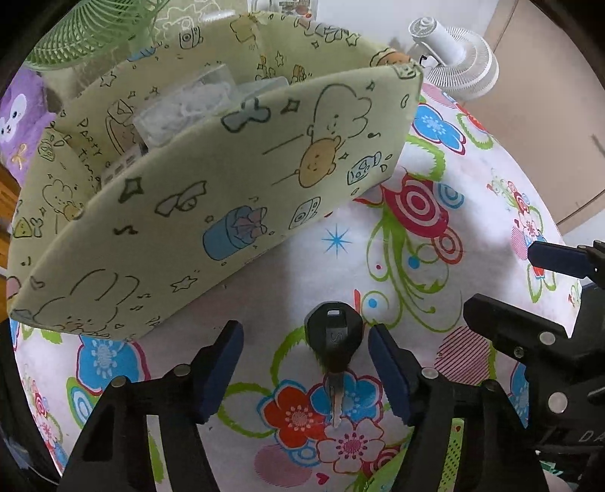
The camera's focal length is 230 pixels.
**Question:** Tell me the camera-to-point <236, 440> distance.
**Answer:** around 10.4 centimetres

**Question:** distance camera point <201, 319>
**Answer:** around 12.5 centimetres

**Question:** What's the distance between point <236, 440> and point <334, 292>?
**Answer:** around 11.0 centimetres

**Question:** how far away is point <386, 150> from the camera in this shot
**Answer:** around 10.3 centimetres

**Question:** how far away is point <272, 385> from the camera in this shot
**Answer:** around 11.7 centimetres

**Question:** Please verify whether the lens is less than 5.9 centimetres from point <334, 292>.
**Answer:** no

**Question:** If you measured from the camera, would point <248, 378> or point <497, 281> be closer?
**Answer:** point <248, 378>

